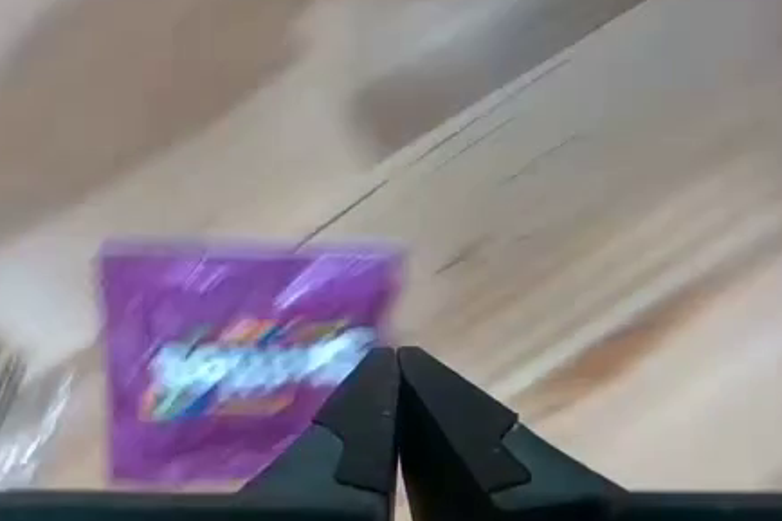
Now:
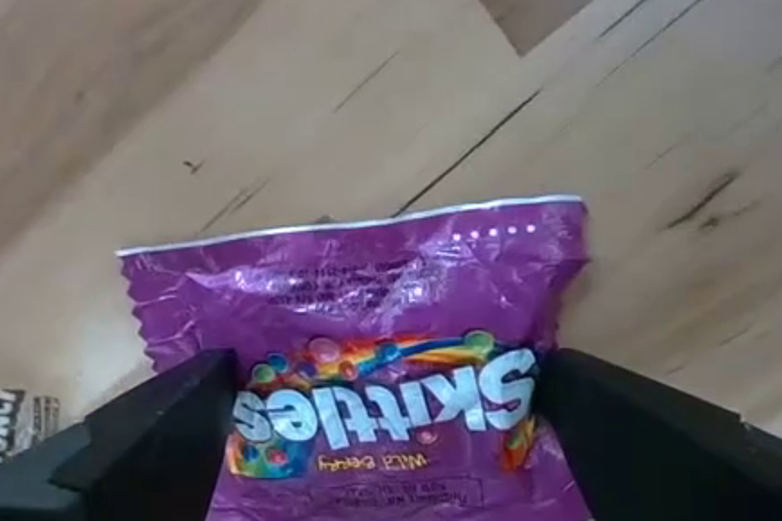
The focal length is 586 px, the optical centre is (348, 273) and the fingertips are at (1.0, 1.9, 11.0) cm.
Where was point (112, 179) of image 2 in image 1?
[97, 211]
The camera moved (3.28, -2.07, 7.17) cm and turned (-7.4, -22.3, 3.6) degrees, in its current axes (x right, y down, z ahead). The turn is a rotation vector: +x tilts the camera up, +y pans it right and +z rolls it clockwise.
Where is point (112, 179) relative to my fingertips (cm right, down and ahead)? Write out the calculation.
Match in image 1: (97, 211)
Lens distortion: small
With the camera's turn undone = (97, 211) rotated by (7.4, 22.3, -3.6) degrees = (331, 149)
Parallax in x = 331 - 112 = 219 px
Pixels from centre = 331 - 348 = -17 px
Depth = (focal length * move right - pixels from centre * move ahead) / parallax = (586 * 3.28 - (-17) * 7.17) / 219 = (1922.08 - (-121.89)) / 219 = 2043.97 / 219 = 9.3 cm
Right of the camera = (x - centre x) * depth / focal length = (112 - 348) * 9.3 / 586 = -3.7 cm
Down from the camera = (y - centre y) * depth / focal length = (179 - 273) * 9.3 / 586 = -1.5 cm
Offset = (right, down, depth) - fingertips = (-3.7, -1.5, 9.3) - (1.0, 1.9, 11.0) = (-4.7, -3.4, -1.7) cm
Between the fingers? no
